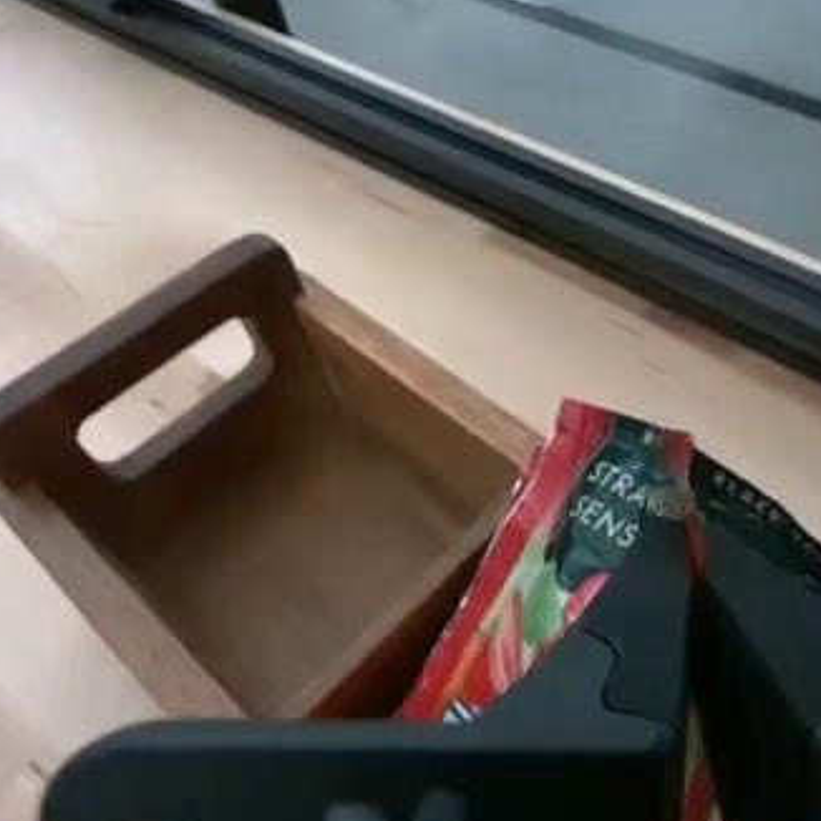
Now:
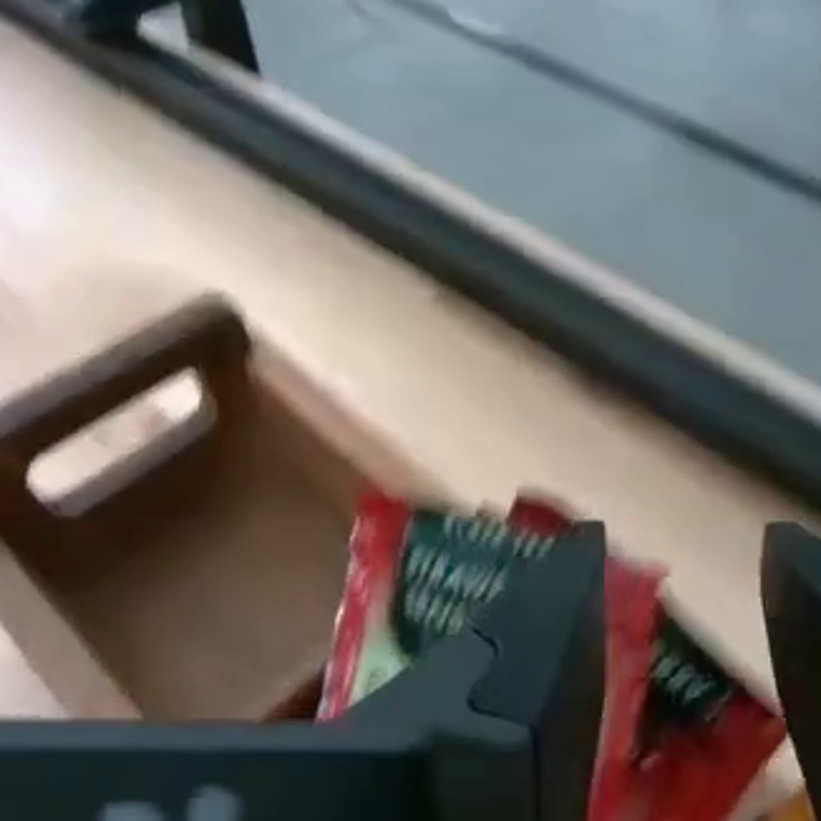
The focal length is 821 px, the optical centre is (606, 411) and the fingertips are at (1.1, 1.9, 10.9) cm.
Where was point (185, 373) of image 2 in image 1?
[234, 324]
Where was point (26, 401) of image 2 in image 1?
[66, 356]
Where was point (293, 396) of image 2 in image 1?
[346, 335]
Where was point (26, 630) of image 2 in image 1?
[90, 597]
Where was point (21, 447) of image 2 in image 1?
[67, 407]
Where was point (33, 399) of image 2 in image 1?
[74, 353]
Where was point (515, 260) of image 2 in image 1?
[563, 186]
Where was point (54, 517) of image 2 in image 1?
[111, 479]
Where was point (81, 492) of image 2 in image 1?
[137, 452]
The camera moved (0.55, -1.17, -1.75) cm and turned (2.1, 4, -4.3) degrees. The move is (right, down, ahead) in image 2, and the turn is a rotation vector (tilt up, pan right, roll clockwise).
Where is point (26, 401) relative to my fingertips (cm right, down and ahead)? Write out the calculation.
Match in image 1: (66, 356)
Lens distortion: small
Corrected for the turn = (66, 356) rotated by (-2.1, -4, 4.3) degrees = (-14, 340)
Shift in y = 340 - 401 = -61 px
Pixels from centre = 340 - 411 = -71 px
Depth = (focal length * move down - pixels from centre * move ahead) / shift = (821 * (-1.17) - (-71) * (-1.75)) / (-61) = (-960.57 - 124.25) / (-61) = -1084.82 / (-61) = 17.8 cm
Right of the camera ≈ -12.8 cm
Down from the camera ≈ -0.2 cm
Offset = (right, down, depth) - fingertips = (-12.8, -0.2, 17.8) - (1.1, 1.9, 10.9) = (-13.9, -2.1, 6.9) cm
Between the fingers? no
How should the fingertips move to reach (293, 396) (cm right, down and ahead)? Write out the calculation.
Match in image 1: (346, 335)
Lens distortion: small
Corrected for the turn = (346, 335) rotated by (-2.1, -4, 4.3) degrees = (288, 342)
Shift in y = 342 - 396 = -54 px
Pixels from centre = 342 - 411 = -69 px
Depth = (focal length * move down - pixels from centre * move ahead) / shift = (821 * (-1.17) - (-69) * (-1.75)) / (-54) = (-960.57 - 120.75) / (-54) = -1081.32 / (-54) = 20.0 cm
Right of the camera = (x - centre x) * depth / focal length = (293 - 606) * 20.0 / 821 = -7.6 cm
Down from the camera = (y - centre y) * depth / focal length = (396 - 411) * 20.0 / 821 = -0.4 cm
Offset = (right, down, depth) - fingertips = (-7.6, -0.4, 20.0) - (1.1, 1.9, 10.9) = (-8.7, -2.3, 9.1) cm
Between the fingers? no
